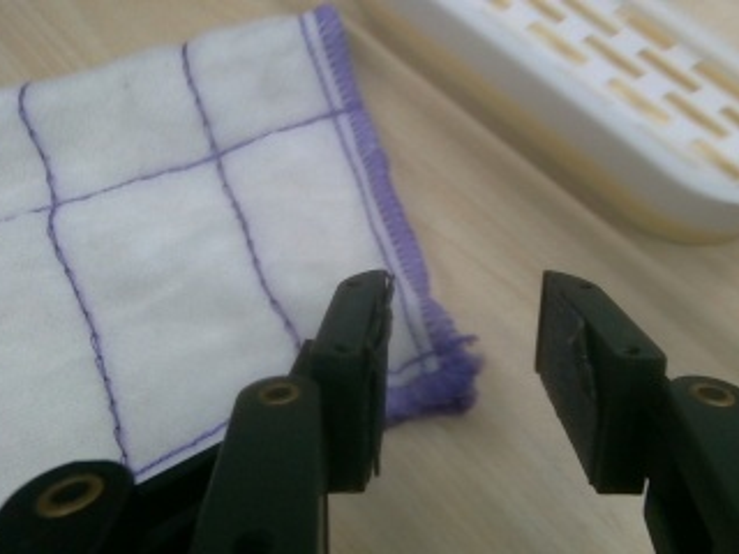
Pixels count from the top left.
Of the spot at pixel (47, 28) and the cloth at (160, 287), the camera is closer to the cloth at (160, 287).
In this photo, of the spot at pixel (289, 388) and the spot at pixel (208, 24), the more distant one is the spot at pixel (208, 24).
Measured from the camera, the spot at pixel (340, 26) sits behind the spot at pixel (391, 384) by 0.026 metres.
In camera coordinates, the spot at pixel (199, 460) has a depth of 0.068 metres.
A straight line from the cloth at (160, 287) to the spot at pixel (199, 460) would be 0.086 metres long.
